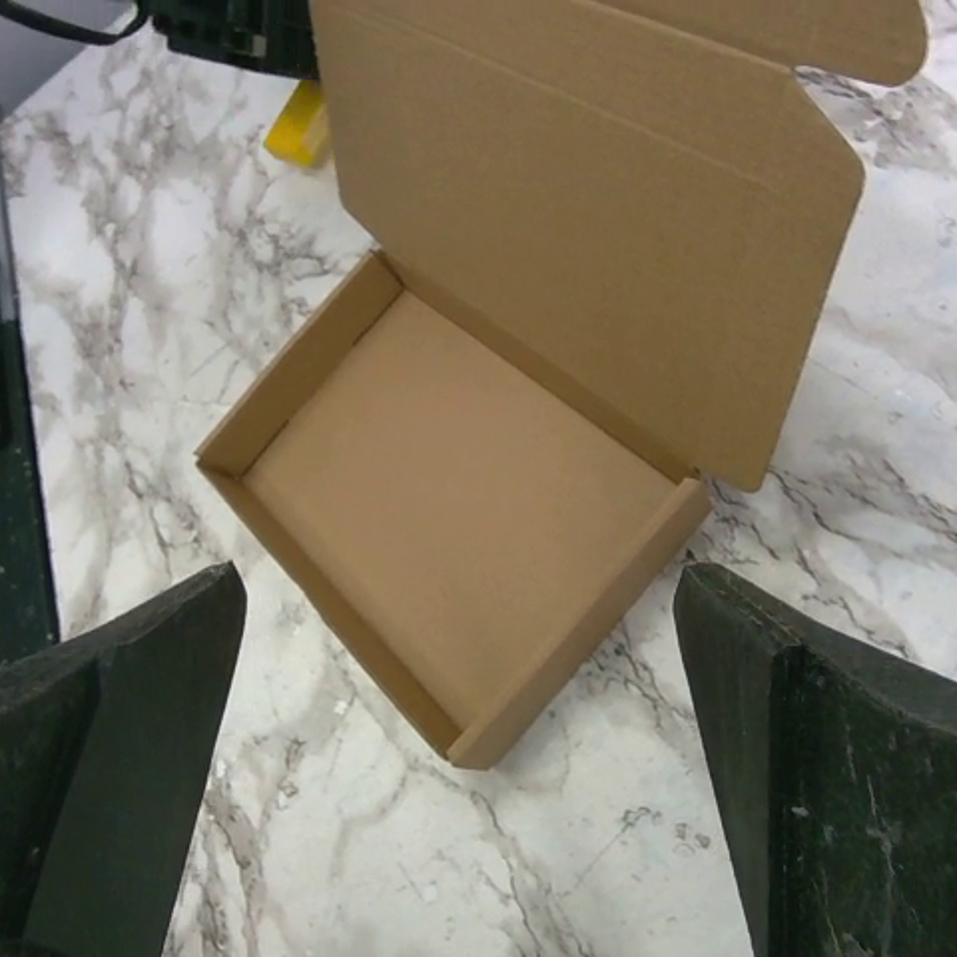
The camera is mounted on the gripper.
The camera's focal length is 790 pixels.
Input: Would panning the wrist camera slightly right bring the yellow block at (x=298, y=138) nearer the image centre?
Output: no
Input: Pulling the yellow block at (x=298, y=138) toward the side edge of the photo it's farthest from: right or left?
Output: right
